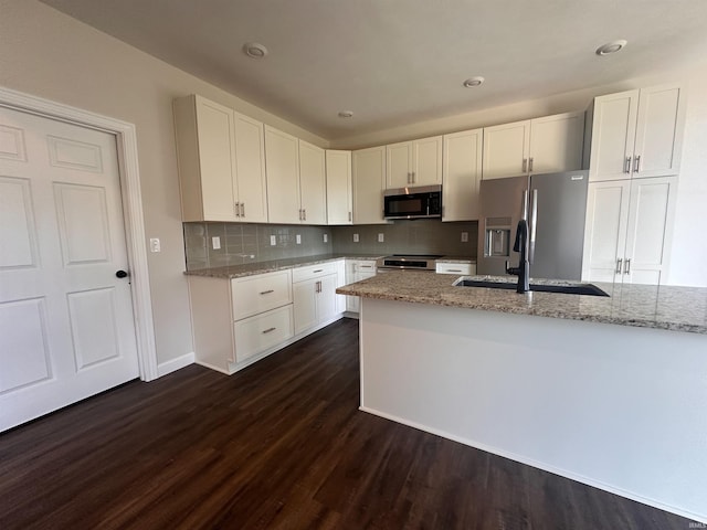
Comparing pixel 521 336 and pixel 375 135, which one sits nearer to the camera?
pixel 521 336

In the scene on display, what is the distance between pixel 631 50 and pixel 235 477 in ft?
13.6

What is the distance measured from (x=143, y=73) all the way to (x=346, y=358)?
3.01 metres

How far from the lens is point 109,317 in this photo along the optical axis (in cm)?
222

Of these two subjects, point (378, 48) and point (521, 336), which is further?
point (378, 48)

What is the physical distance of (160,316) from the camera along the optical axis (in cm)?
244

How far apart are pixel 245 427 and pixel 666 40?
4203 millimetres

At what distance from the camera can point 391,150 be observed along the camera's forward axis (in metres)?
3.78

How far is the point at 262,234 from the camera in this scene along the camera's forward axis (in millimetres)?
3449

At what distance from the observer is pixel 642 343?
1.24m

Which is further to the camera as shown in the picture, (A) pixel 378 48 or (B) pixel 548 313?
(A) pixel 378 48

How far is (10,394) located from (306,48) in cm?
312

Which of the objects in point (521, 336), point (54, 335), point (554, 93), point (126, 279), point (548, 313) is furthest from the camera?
point (554, 93)

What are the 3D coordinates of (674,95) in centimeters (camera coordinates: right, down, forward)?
(267, -141, 232)

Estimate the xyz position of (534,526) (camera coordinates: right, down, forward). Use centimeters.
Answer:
(75, 109, 117)

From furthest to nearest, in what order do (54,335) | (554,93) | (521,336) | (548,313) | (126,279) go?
(554,93) → (126,279) → (54,335) → (521,336) → (548,313)

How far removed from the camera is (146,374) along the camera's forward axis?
93.5 inches

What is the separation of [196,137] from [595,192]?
11.9ft

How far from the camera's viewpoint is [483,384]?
1589 mm

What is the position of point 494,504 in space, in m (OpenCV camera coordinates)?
(0.64, 1.09, 1.27)

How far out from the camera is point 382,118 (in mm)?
3684

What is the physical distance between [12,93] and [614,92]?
487cm

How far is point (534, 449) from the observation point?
149cm
